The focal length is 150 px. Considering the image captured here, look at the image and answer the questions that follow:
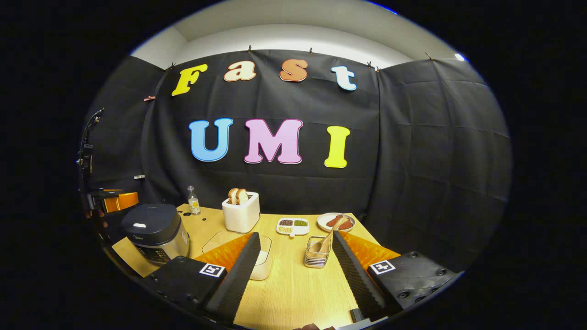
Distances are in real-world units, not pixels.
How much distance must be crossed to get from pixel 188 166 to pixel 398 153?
148.6 cm

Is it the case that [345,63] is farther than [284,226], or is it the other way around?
[345,63]

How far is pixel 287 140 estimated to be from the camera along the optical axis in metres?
0.902

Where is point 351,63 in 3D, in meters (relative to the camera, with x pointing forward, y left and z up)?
(0.948, -0.521, 1.105)

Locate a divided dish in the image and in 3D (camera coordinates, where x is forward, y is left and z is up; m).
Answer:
(293, 225), at (0.695, 0.009, -0.329)

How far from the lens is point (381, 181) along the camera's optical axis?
1.002m

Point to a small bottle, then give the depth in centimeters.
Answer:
[193, 202], 67.6 centimeters

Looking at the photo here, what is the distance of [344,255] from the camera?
0.097 m

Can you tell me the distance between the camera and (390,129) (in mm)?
952

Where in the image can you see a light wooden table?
(293, 288)

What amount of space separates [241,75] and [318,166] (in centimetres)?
91.3

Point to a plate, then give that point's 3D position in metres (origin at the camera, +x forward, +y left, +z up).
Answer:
(324,221), at (0.748, -0.161, -0.327)

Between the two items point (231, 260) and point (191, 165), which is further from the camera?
point (191, 165)

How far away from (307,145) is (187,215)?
917mm

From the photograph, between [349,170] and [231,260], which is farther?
[349,170]

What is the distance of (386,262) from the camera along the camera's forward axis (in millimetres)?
61

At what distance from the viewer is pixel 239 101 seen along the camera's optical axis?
0.814 metres

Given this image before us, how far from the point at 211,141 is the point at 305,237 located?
83.0 centimetres

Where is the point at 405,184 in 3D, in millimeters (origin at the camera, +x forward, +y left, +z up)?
(805, -765, -122)

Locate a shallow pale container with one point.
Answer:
(263, 263)

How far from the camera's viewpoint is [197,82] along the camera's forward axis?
0.706 metres

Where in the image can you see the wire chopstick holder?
(316, 254)

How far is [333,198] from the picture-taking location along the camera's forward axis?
1.012m
